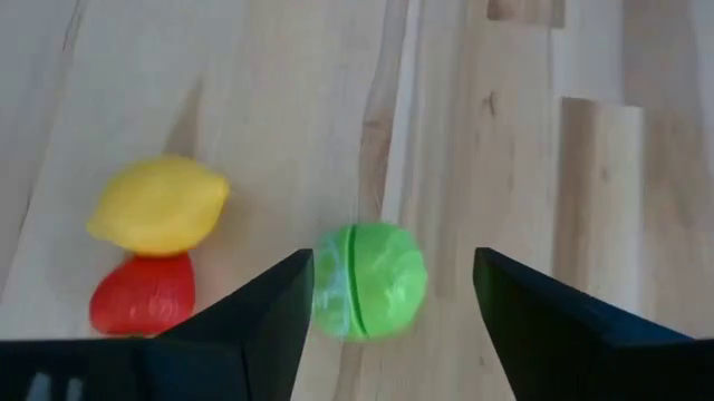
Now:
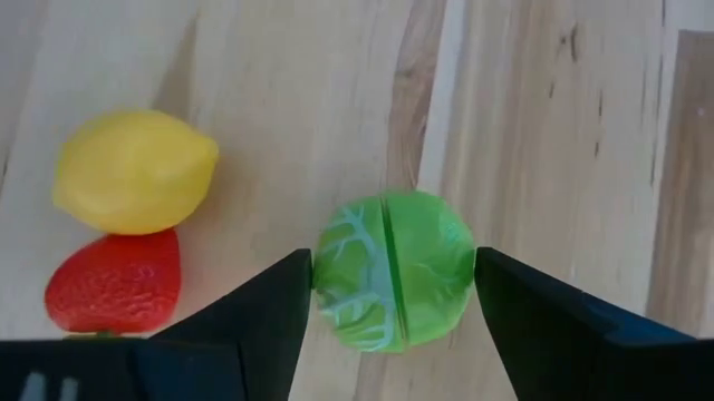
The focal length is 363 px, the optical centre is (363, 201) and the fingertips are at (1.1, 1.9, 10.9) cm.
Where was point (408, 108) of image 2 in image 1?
[373, 152]
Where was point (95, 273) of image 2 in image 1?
[127, 288]
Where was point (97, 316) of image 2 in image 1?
[129, 322]
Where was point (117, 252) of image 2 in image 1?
[145, 271]
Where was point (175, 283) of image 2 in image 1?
[189, 294]
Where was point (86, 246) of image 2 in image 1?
[119, 267]
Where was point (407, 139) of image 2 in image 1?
[373, 175]
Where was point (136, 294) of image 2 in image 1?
[160, 304]
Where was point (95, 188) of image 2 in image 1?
[132, 221]
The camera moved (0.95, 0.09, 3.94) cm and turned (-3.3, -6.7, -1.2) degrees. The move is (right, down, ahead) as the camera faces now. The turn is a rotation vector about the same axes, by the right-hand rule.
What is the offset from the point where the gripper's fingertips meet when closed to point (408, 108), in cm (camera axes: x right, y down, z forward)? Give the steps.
Match in image 1: (373, 152)
Lens distortion: small
Without the rotation = (373, 152) rotated by (3.3, 6.7, 1.2) degrees = (417, 131)
Shift in y = 131 - 108 = 23 px
Pixels from centre = 131 - 201 = -70 px
Depth = (focal length · move down - pixels from centre · move ahead) / shift = (363 · 0.09 - (-70) · 3.94) / 23 = (32.67 - (-275.8)) / 23 = 308.47 / 23 = 13.4 cm
Right of the camera = (x - centre x) · depth / focal length = (408 - 363) · 13.4 / 363 = 1.7 cm
Down from the camera = (y - centre y) · depth / focal length = (108 - 201) · 13.4 / 363 = -3.4 cm
Offset = (right, down, depth) - fingertips = (1.7, -3.4, 13.4) - (1.1, 1.9, 10.9) = (0.6, -5.3, 2.5) cm
Between the fingers? no
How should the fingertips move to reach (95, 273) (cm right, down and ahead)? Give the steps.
Match in image 1: (127, 288)
Lens distortion: small
Without the rotation = (127, 288) rotated by (3.3, 6.7, 1.2) degrees = (184, 257)
Shift in x = 184 - 95 = 89 px
Pixels from centre = 184 - 363 = -179 px
Depth = (focal length · move right - pixels from centre · move ahead) / shift = (363 · 0.95 - (-179) · 3.94) / 89 = (344.85 - (-705.26)) / 89 = 1050.11 / 89 = 11.8 cm
Right of the camera ≈ -8.9 cm
Down from the camera ≈ 2.4 cm
Offset = (right, down, depth) - fingertips = (-8.9, 2.4, 11.8) - (1.1, 1.9, 10.9) = (-10.0, 0.5, 0.9) cm
Between the fingers? no
